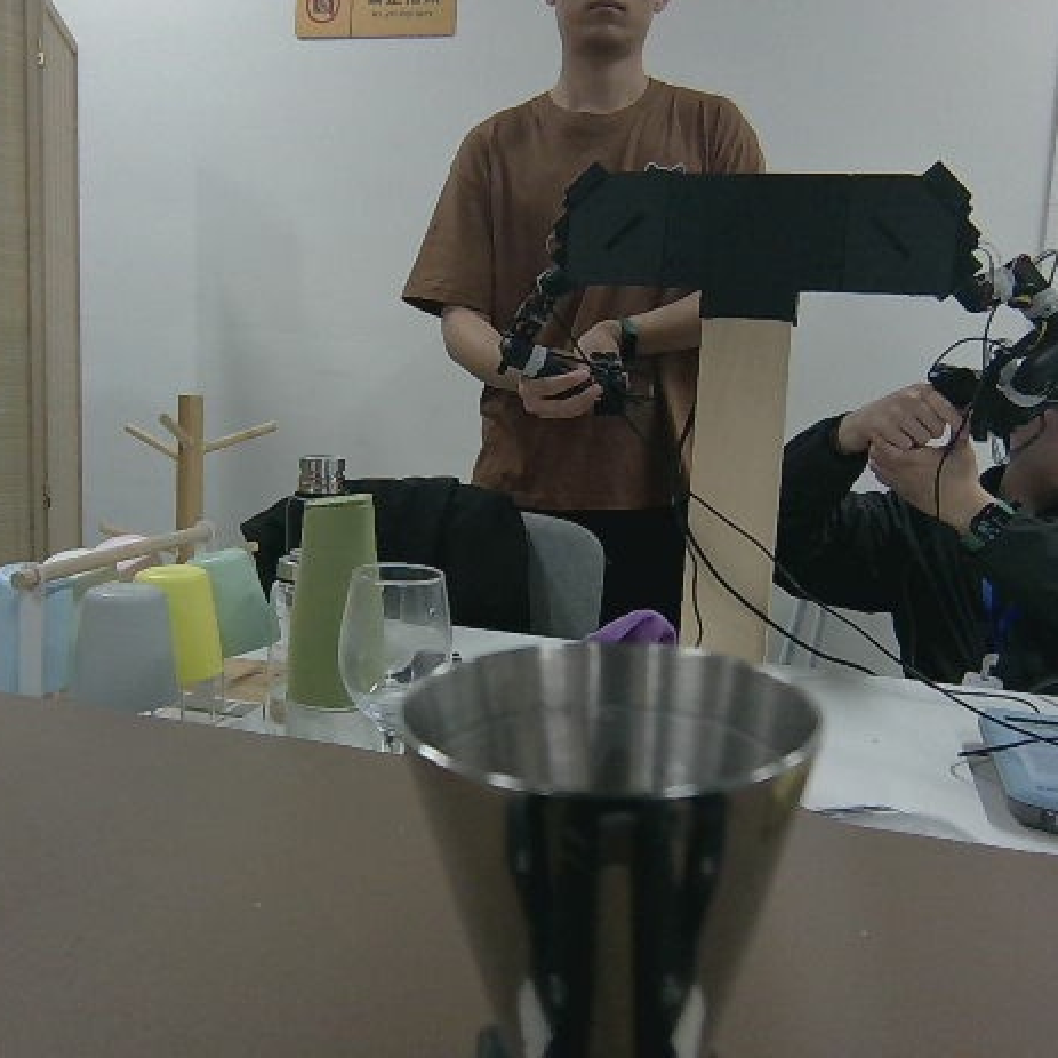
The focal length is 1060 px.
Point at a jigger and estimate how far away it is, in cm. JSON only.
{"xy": [595, 908], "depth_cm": 20.5}
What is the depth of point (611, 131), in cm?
156.6
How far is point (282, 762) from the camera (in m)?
0.61
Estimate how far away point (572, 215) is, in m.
1.16
